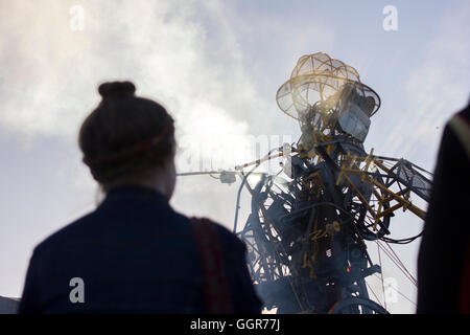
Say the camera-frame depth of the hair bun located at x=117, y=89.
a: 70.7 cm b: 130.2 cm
b
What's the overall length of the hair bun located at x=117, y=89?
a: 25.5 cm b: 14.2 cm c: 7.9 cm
c
